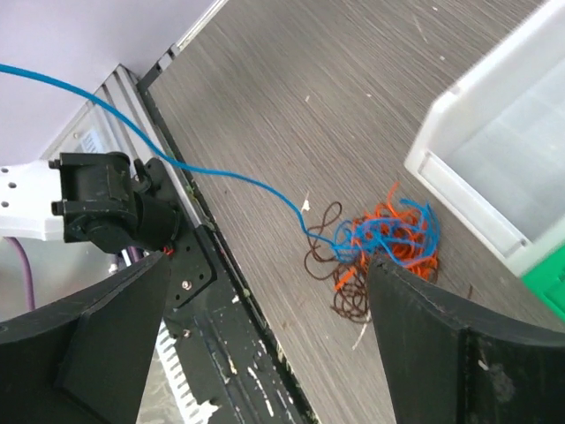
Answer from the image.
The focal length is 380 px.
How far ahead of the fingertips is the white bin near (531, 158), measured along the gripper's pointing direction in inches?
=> 5.7
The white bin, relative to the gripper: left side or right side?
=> right
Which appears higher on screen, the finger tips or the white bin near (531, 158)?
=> the white bin near (531, 158)
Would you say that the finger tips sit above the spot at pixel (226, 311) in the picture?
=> yes
